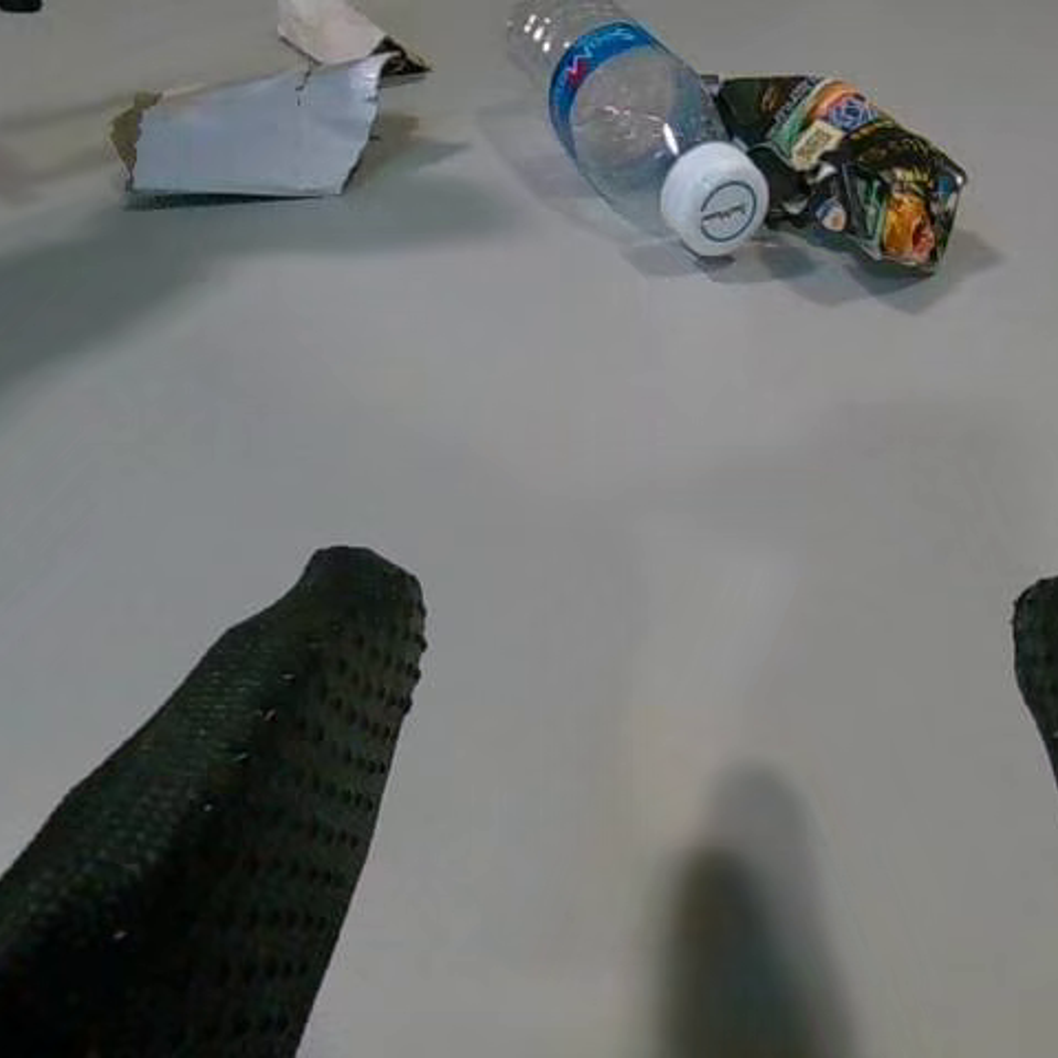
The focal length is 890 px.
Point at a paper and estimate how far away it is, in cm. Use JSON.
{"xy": [285, 133], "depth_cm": 31.5}
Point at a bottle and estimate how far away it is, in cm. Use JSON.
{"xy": [633, 115], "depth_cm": 28.5}
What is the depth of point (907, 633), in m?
0.173
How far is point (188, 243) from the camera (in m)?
0.296
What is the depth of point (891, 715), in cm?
15.9
